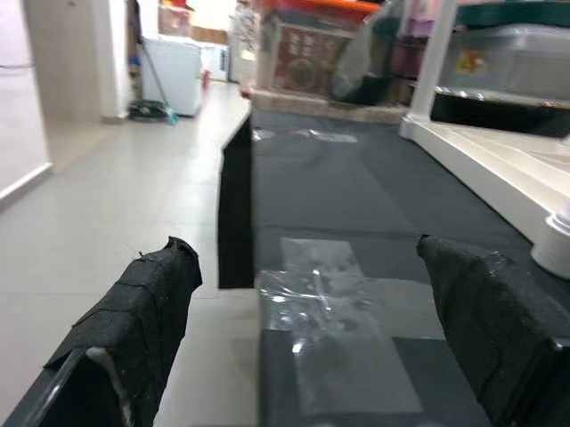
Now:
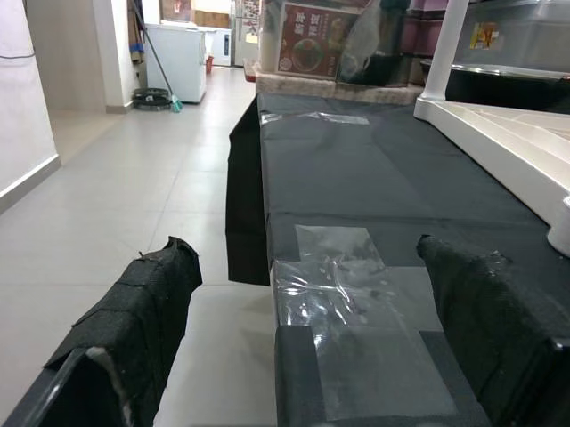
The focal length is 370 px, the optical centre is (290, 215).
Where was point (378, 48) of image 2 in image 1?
[369, 70]
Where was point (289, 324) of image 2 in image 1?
[272, 328]
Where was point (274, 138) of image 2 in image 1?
[265, 154]
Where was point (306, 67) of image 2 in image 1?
[300, 85]
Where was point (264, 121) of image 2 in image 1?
[256, 137]
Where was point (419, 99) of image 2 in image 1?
[404, 119]
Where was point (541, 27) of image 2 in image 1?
[521, 56]
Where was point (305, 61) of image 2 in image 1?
[298, 80]
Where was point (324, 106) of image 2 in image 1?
[315, 124]
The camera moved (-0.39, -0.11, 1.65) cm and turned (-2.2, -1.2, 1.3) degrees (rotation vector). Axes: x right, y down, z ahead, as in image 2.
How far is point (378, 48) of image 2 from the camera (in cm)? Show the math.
Same point in image 1: (369, 70)
Lens distortion: small
With the camera's turn undone = (369, 70) rotated by (2.2, 1.2, -1.3) degrees = (375, 51)
Shift in x = 375 - 378 = -3 px, too small to triangulate
Depth: about 110.2 cm
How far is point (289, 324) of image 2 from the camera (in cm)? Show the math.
Same point in image 1: (272, 328)
Lens distortion: small
With the camera's turn undone = (272, 328) rotated by (2.2, 1.2, -1.3) degrees = (282, 313)
Shift in y = 313 - 324 = -11 px
Pixels from centre = 313 - 215 = 98 px
Depth = (focal length * move down - pixels from centre * move ahead) / shift = (370 * (-0.11) - 98 * 1.65) / (-11) = (-40.7 - 161.7) / (-11) = -202.4 / (-11) = 18.4 cm
